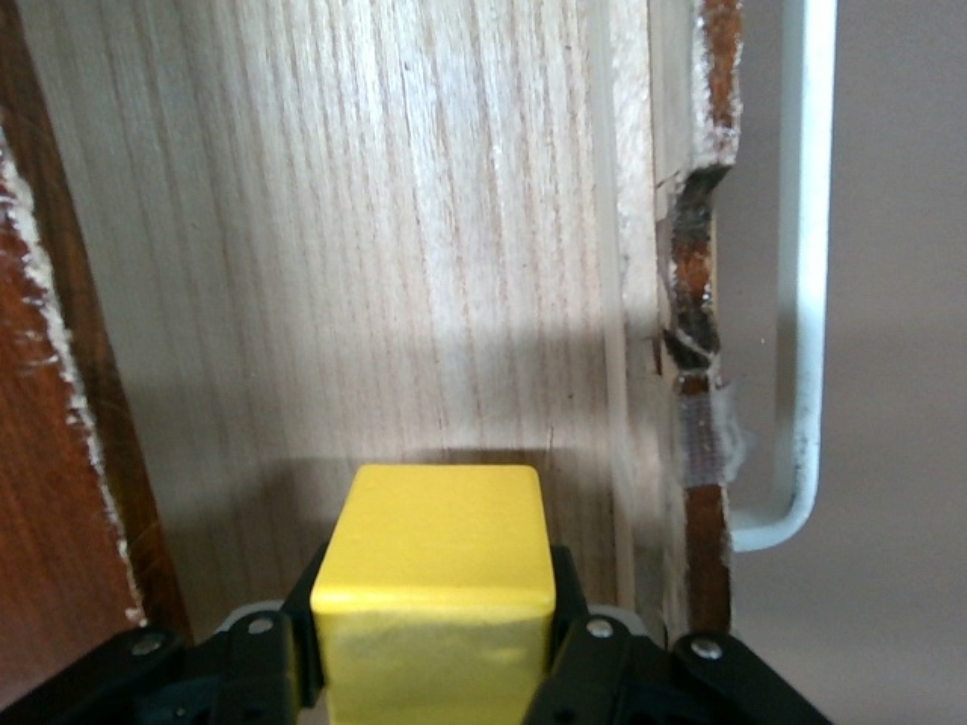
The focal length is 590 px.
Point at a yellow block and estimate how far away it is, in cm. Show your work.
Position in the image: (434, 589)
Edge pixels: (313, 595), (553, 595)
Size in pixels = 553 - 313 = 240 px
True size ≈ 4.8 cm
Distance = focal length × true size / size in pixels = 590 × 4.8 / 240 = 11.8 cm
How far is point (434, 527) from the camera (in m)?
0.136
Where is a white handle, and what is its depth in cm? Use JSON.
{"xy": [763, 527], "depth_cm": 16.0}
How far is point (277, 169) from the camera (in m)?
0.177
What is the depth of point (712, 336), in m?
0.124
